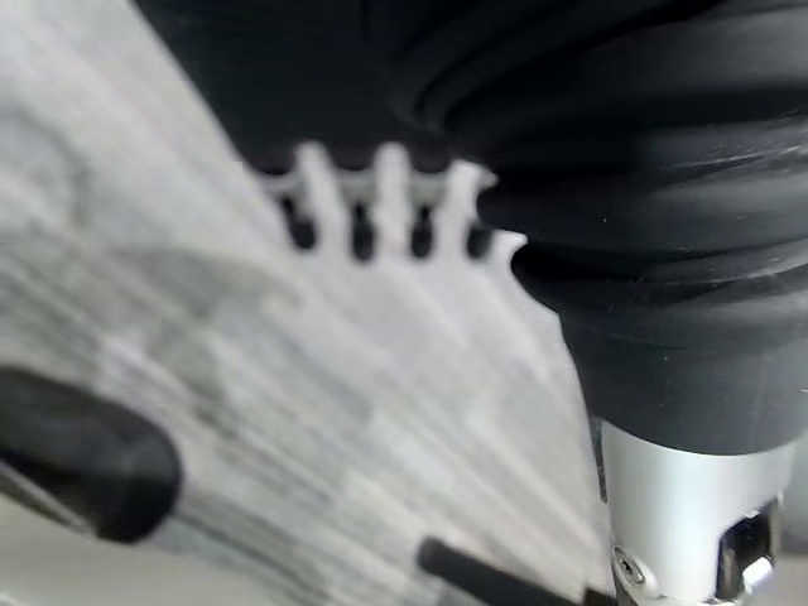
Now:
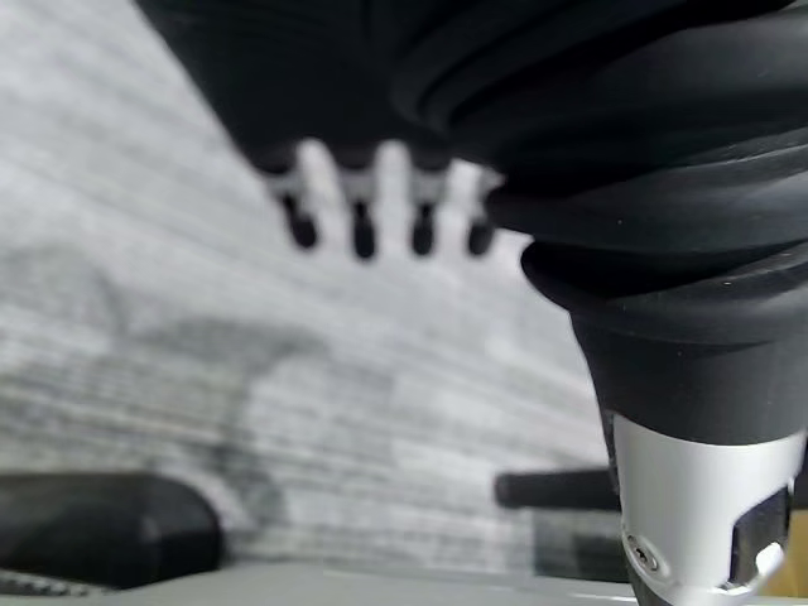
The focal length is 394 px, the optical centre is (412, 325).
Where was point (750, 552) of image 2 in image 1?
on the gripper
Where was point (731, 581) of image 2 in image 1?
on the gripper
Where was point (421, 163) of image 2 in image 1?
on the gripper
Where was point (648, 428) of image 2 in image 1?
on the gripper
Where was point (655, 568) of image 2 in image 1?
on the gripper
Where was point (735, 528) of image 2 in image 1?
on the gripper
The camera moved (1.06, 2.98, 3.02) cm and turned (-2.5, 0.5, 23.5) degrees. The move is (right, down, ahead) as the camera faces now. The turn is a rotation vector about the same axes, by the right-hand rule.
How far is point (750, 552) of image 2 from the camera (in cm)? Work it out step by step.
Same point in image 1: it moves with the camera, so can't triangulate
Depth by eye ~ 9.4 cm
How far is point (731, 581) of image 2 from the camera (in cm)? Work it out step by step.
Same point in image 1: it moves with the camera, so can't triangulate
Depth by eye ~ 9.9 cm
